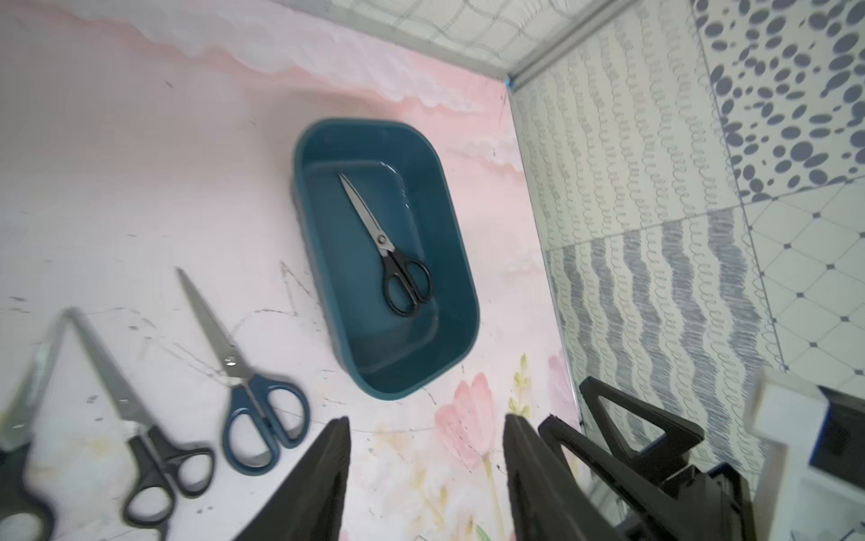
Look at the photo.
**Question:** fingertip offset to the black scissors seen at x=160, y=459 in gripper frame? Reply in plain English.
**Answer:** That's 188 mm left, 125 mm down and 71 mm forward.

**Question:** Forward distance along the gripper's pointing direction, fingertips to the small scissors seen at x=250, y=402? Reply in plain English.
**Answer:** 114 mm more.

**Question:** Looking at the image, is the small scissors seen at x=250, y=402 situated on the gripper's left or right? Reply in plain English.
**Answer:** My answer: left.

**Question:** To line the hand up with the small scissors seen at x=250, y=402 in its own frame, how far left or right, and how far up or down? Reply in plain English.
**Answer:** The alignment correction needed for the small scissors seen at x=250, y=402 in the gripper frame is 146 mm left and 122 mm down.

